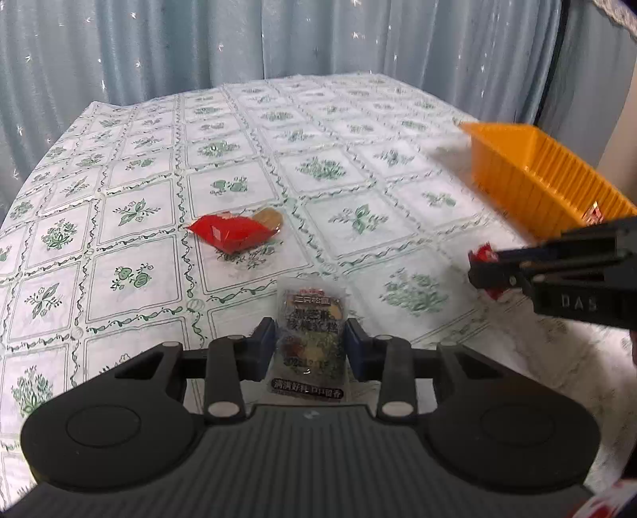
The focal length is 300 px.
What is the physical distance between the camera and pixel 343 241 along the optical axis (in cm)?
24.4

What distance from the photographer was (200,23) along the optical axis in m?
0.507

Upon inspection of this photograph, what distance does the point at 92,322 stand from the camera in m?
0.175

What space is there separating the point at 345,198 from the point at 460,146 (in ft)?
0.796

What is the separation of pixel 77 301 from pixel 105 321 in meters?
0.042

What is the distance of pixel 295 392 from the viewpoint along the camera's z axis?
134 mm

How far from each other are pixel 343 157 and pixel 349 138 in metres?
0.058

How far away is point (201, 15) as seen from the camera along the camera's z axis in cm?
49.0

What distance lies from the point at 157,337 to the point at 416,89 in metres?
0.707

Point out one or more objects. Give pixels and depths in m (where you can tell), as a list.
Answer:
- orange tray (530, 175): 0.227 m
- red snack packet (229, 235): 0.207 m
- clear snack packet (311, 311)

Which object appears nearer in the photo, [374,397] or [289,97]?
[374,397]

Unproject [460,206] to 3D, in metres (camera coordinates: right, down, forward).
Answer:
(0.159, -0.049, 0.288)

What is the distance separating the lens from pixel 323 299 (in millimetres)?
162

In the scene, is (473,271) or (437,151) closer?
(473,271)

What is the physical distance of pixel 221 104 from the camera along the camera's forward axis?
0.472 metres

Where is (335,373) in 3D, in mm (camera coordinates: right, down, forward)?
(12, 59, 137)

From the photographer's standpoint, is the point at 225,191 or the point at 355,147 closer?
the point at 225,191

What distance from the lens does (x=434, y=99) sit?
554mm
